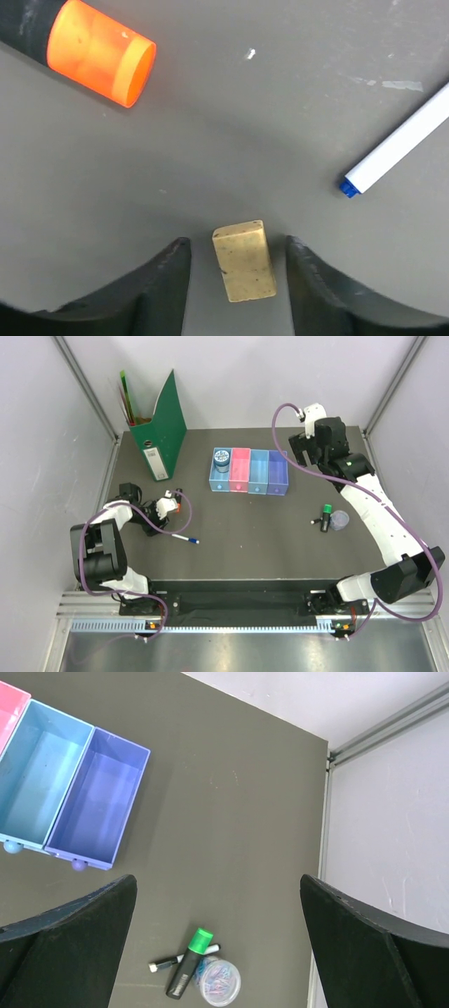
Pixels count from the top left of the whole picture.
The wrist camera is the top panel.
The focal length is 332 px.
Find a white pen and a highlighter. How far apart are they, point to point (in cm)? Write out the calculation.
White pen: at (425, 114), depth ~ 12.8 cm
Highlighter: at (87, 46), depth ~ 11.7 cm
Gap across the image ~ 12.9 cm
Depth gap = 12.8 - 11.7 = 1.1 cm
Distance = sqrt(gap across the image**2 + depth gap**2) = sqrt(12.9**2 + 1.1**2) = 12.9 cm
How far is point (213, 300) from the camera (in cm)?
16.3
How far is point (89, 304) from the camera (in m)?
0.08
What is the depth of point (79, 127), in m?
0.14
